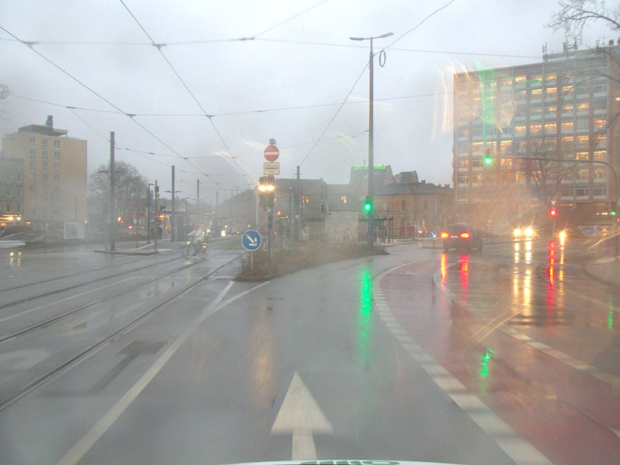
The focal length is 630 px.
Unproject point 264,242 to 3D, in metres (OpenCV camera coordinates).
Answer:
(-1.36, 0.28, 18.82)

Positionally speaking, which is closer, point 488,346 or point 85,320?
point 488,346

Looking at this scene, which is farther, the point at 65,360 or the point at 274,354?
the point at 274,354

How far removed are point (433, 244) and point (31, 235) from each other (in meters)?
31.8

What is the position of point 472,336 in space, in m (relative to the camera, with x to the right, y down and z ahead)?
(2.53, 1.55, 9.70)

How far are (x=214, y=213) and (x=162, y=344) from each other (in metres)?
10.4

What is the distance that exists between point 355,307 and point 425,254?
91.6ft

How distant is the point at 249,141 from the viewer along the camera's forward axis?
23.0 meters

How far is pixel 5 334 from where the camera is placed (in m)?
9.46

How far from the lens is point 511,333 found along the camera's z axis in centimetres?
1002

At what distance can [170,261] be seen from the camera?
1841 cm

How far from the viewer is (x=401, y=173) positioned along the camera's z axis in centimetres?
4587

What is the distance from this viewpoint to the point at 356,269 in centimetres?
2336

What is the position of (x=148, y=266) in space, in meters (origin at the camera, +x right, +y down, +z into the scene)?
(-4.75, 0.93, 18.44)

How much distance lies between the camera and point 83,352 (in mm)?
7898

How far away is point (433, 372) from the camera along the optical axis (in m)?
7.21

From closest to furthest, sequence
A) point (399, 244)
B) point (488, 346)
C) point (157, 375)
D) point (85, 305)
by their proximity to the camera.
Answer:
point (157, 375)
point (488, 346)
point (85, 305)
point (399, 244)

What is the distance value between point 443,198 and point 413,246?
4.01m

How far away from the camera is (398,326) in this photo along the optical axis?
10.6 metres

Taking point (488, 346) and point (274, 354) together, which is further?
point (274, 354)

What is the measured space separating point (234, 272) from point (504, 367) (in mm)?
12226

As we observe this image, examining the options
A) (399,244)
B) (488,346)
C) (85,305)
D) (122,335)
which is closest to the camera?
(488,346)

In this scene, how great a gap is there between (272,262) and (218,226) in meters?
1.91
